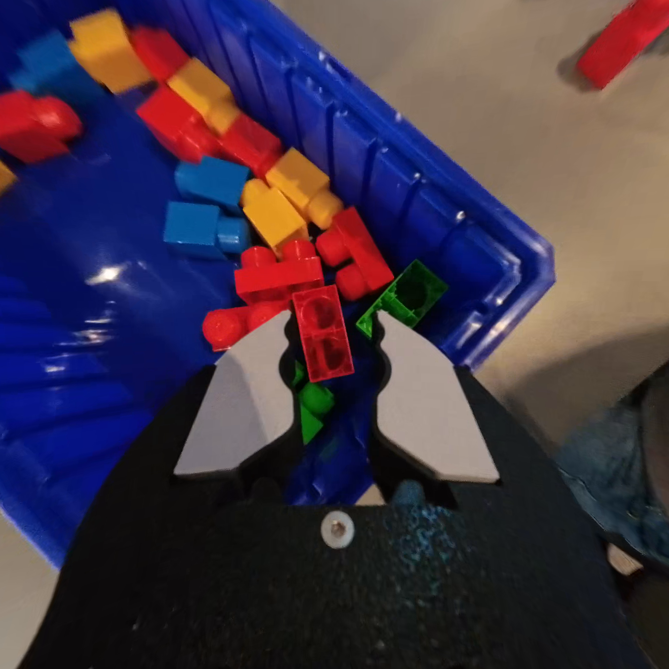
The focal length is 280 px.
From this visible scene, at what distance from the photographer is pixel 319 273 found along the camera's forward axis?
202 millimetres

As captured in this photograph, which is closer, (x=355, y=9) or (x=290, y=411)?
(x=290, y=411)

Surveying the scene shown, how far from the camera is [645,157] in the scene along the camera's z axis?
236mm

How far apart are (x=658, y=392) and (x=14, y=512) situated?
0.551 meters

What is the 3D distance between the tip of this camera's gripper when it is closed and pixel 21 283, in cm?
28.3

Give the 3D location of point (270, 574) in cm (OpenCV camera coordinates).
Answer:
(-1.0, 3.8, 4.4)

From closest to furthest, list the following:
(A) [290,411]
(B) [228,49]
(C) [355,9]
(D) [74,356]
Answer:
(A) [290,411] → (B) [228,49] → (D) [74,356] → (C) [355,9]

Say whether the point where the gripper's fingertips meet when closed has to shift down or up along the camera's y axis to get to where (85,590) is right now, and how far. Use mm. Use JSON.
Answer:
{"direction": "down", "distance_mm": 50}

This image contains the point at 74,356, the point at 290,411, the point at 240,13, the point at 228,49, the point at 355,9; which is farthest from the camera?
the point at 355,9

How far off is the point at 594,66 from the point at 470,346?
0.287 metres

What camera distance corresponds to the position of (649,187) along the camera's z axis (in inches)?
9.22

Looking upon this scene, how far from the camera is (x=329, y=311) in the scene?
0.170 meters

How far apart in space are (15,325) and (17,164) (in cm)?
16.0

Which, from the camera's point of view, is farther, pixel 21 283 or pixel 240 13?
pixel 21 283

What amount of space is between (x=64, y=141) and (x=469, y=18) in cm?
37.2

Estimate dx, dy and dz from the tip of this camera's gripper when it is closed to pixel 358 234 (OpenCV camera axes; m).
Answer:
(0.017, -0.065, 0.063)

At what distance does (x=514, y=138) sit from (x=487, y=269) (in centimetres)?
17.4

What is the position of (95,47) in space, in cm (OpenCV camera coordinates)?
(-18.6, -22.4, 21.9)

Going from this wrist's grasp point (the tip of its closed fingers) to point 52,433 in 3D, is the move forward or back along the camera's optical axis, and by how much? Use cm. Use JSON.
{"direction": "forward", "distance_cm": 1.9}

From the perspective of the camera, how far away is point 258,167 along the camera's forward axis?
214 mm

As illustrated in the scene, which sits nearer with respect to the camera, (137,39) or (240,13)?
(240,13)

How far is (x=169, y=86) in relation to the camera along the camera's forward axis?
0.219 meters

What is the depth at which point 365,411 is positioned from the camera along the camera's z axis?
0.544 ft

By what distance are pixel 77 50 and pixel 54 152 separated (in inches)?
3.13

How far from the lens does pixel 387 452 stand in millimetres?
70

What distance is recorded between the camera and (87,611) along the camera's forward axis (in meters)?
0.043

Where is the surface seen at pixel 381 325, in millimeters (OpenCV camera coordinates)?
(19, -4, 116)
